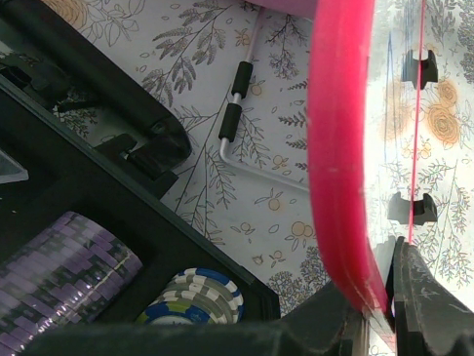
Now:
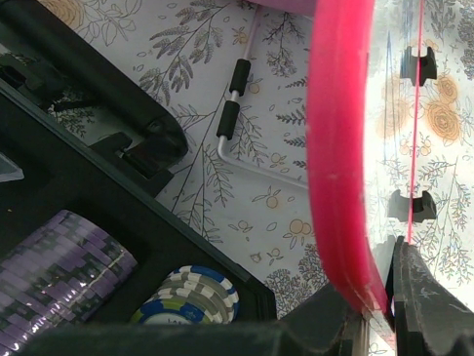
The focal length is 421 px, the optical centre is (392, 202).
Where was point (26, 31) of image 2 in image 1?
[30, 31]
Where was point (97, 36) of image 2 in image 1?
[100, 36]
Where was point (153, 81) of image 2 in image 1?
[156, 82]
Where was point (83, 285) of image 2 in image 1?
[89, 287]
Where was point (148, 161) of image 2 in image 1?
[152, 162]
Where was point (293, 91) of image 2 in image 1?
[295, 93]
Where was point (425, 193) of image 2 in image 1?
[426, 196]
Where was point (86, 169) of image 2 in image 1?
[91, 170]
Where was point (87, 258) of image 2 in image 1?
[93, 261]
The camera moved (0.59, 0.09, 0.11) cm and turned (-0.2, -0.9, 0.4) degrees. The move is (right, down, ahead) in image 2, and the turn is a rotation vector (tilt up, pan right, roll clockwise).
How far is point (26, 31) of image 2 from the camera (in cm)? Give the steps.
In image 1: (30, 31)
Lens distortion: too large to triangulate
Estimated depth ≈ 22.0 cm
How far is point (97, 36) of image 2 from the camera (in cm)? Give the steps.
In image 1: (100, 36)
Lens distortion: too large to triangulate
Estimated depth ≈ 25.7 cm
